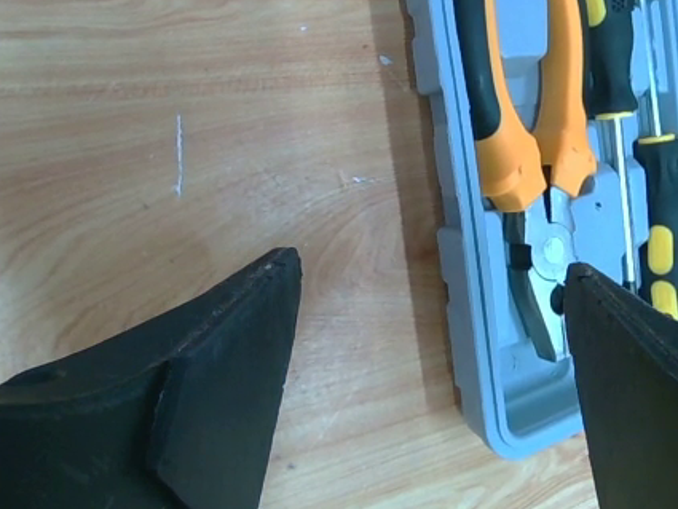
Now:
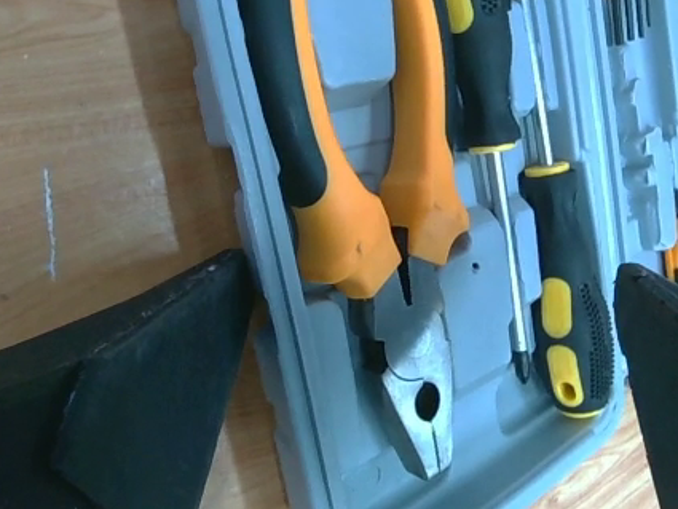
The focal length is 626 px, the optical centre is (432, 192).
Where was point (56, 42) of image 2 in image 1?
[192, 22]
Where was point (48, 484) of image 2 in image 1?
on the gripper
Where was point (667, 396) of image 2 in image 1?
on the gripper
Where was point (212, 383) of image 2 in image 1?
on the gripper
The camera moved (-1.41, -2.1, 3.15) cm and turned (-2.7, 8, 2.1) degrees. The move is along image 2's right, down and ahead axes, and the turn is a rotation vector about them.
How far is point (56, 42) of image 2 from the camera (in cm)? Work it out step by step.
Same point in image 1: (192, 22)
Lens distortion: small
With the camera's turn undone = (192, 22) rotated by (2.7, -8, -2.1) degrees = (74, -12)
Disparity in y = -12 - 42 = -54 px
Pixels from centre = -12 - 192 = -204 px
Depth = (focal length * move down - pixels from centre * move ahead) / disparity = (626 * (-2.1) - (-204) * 3.15) / (-54) = (-1314.6 - (-642.6)) / (-54) = -672 / (-54) = 12.4 cm
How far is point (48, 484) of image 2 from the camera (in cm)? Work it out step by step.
Same point in image 1: it moves with the camera, so can't triangulate
Depth by eye ~ 7.3 cm
